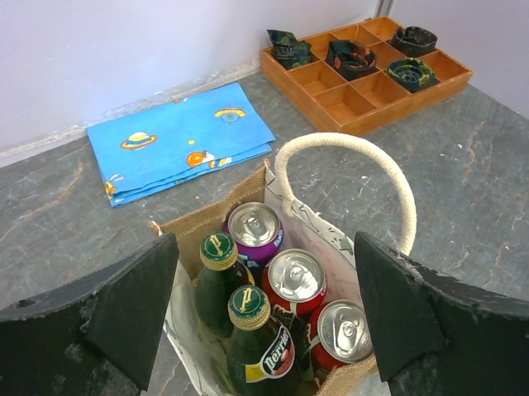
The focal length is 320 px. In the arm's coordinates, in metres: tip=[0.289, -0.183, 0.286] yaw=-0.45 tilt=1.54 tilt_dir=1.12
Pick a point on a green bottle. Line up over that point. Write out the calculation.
Green bottle: pixel (263, 369)
Where the gripper would land: (262, 310)
Gap right in the picture ≈ 0.001 m
Gap up in the picture ≈ -0.030 m
Picture right, in the arm's axes = (cos(yaw), sin(yaw)) = (cos(-0.45), sin(-0.45)) = (0.900, -0.435)
Picture up, in the arm's axes = (-sin(yaw), cos(yaw)) = (0.435, 0.900)
Move = gap right × picture right + gap up × picture up = 0.001 × (0.900, -0.435) + (-0.030) × (0.435, 0.900) = (-0.012, -0.027) m
Target = tip + move = (0.289, -0.183) + (-0.012, -0.027) = (0.277, -0.210) m
Distance to move = √((-0.012)² + (-0.027)²) = 0.030 m
Already lined up (within 0.02 m)? 0.030 ≥ 0.02, so no
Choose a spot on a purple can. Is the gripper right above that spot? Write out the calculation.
Purple can: pixel (254, 224)
Where the gripper would land: (262, 310)
Gap right in the picture ≈ -0.009 m
Gap up in the picture ≈ 0.106 m
Picture right, in the arm's axes = (cos(yaw), sin(yaw)) = (cos(-0.45), sin(-0.45)) = (0.900, -0.435)
Picture up, in the arm's axes = (-sin(yaw), cos(yaw)) = (0.435, 0.900)
Move = gap right × picture right + gap up × picture up = -0.009 × (0.900, -0.435) + 0.106 × (0.435, 0.900) = (0.038, 0.099) m
Target = tip + move = (0.289, -0.183) + (0.038, 0.099) = (0.327, -0.084) m
Distance to move = √(0.038² + 0.099²) = 0.106 m
Lined up (within 0.02 m)? 0.106 ≥ 0.02, so no
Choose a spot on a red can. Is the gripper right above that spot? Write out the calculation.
Red can: pixel (294, 280)
Where the gripper would land: (262, 310)
Gap right in the picture ≈ 0.030 m
Gap up in the picture ≈ 0.046 m
Picture right, in the arm's axes = (cos(yaw), sin(yaw)) = (cos(-0.45), sin(-0.45)) = (0.900, -0.435)
Picture up, in the arm's axes = (-sin(yaw), cos(yaw)) = (0.435, 0.900)
Move = gap right × picture right + gap up × picture up = 0.030 × (0.900, -0.435) + 0.046 × (0.435, 0.900) = (0.047, 0.028) m
Target = tip + move = (0.289, -0.183) + (0.047, 0.028) = (0.336, -0.155) m
Distance to move = √(0.047² + 0.028²) = 0.055 m
Lined up (within 0.02 m)? 0.055 ≥ 0.02, so no
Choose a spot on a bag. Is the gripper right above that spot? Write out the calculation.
Bag: pixel (201, 352)
Where the gripper would land: (262, 310)
Gap right in the picture ≈ -0.059 m
Gap up in the picture ≈ -0.005 m
Picture right, in the arm's axes = (cos(yaw), sin(yaw)) = (cos(-0.45), sin(-0.45)) = (0.900, -0.435)
Picture up, in the arm's axes = (-sin(yaw), cos(yaw)) = (0.435, 0.900)
Move = gap right × picture right + gap up × picture up = -0.059 × (0.900, -0.435) + (-0.005) × (0.435, 0.900) = (-0.055, 0.021) m
Target = tip + move = (0.289, -0.183) + (-0.055, 0.021) = (0.234, -0.162) m
Distance to move = √((-0.055)² + 0.021²) = 0.059 m
Lined up (within 0.02 m)? 0.059 ≥ 0.02, so no
